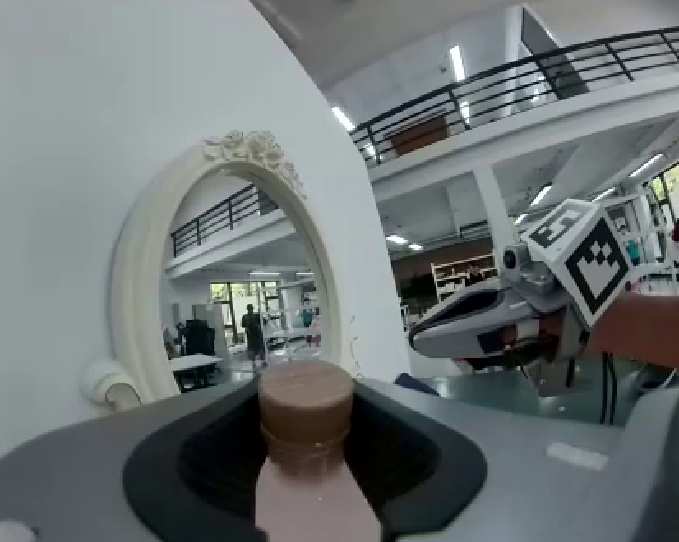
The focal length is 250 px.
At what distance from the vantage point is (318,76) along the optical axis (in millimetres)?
3413

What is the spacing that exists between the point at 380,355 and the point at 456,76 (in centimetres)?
531.8

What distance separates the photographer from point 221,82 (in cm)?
43.2

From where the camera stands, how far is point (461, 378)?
2767 mm

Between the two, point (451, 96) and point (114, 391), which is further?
point (451, 96)

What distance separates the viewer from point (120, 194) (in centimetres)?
24.0

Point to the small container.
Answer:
(309, 503)

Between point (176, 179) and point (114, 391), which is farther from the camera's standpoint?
point (176, 179)

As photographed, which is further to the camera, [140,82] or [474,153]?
[474,153]

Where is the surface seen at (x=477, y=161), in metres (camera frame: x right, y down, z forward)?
(1.630, -1.244, 2.623)

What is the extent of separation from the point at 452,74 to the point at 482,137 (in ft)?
8.027

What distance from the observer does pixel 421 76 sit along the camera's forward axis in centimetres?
367.9

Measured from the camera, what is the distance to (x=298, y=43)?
9.409 ft

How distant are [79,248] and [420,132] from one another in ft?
12.255

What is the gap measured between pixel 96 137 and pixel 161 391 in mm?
340

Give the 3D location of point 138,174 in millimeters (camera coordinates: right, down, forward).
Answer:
(-275, -135, 263)

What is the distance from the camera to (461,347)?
0.198 meters

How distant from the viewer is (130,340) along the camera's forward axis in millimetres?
205
